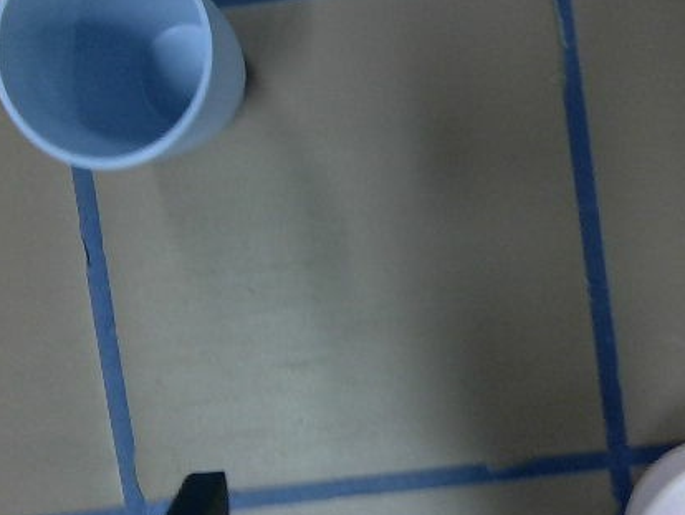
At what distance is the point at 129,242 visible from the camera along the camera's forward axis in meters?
0.363

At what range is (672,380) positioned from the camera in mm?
337

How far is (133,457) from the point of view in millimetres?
373

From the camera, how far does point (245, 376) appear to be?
1.190 ft

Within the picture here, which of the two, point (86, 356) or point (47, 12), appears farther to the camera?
point (86, 356)

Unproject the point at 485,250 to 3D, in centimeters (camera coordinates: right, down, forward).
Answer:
(6.4, -0.3, 33.9)

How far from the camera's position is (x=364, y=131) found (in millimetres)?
344

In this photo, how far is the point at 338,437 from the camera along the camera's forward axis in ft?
1.179

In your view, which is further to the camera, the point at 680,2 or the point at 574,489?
the point at 574,489

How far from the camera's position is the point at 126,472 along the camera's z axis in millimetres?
374

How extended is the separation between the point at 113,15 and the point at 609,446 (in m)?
0.290

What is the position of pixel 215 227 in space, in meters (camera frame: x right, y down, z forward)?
(-0.058, -0.014, 0.357)

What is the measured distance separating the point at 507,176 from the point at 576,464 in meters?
0.134

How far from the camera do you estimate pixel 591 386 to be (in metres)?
0.341

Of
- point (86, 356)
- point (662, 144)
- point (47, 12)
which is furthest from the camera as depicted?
point (86, 356)

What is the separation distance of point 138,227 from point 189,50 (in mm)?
85

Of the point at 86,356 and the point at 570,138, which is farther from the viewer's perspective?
the point at 86,356

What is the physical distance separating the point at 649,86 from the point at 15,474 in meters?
0.342

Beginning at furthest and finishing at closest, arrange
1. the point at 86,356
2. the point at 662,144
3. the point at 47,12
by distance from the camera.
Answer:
the point at 86,356, the point at 662,144, the point at 47,12

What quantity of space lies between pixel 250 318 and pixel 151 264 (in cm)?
5.3

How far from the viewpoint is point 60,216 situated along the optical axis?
0.363m

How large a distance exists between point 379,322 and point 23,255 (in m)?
0.167

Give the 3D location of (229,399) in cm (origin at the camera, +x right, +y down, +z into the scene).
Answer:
(-5.2, 6.6, 36.5)
